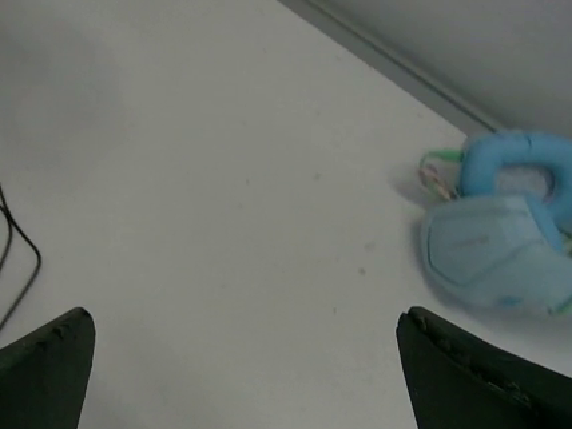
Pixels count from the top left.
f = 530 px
1. How far to the side of the end effector does the light-blue headset located at [493, 249] lie?
Right 0.187 metres.
2. Moving forward 0.4 metres along where it's aimed, does the hand stay short of the light-blue headset located at [493, 249]?
No.
